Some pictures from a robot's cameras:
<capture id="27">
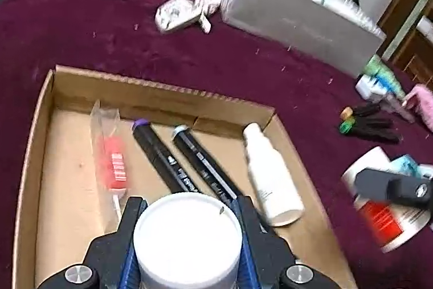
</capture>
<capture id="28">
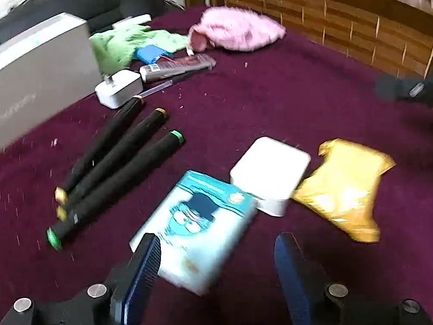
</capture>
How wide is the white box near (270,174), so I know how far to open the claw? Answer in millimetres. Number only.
47
